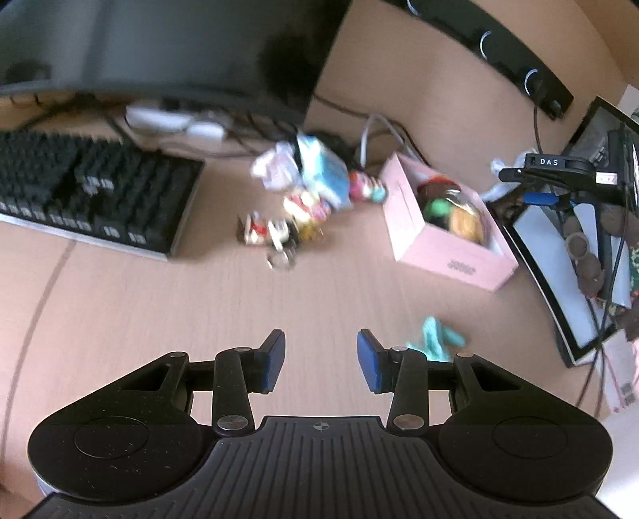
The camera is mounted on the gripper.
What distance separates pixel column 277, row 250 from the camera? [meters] 0.319 m.
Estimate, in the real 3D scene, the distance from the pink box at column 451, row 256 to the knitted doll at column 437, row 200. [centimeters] 11.3 cm.
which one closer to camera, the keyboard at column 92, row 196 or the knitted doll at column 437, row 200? The keyboard.
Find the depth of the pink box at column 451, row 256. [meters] 0.370 m.
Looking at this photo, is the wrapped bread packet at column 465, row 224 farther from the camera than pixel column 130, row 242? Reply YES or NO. YES.
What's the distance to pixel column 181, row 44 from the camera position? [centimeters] 23.9 cm.
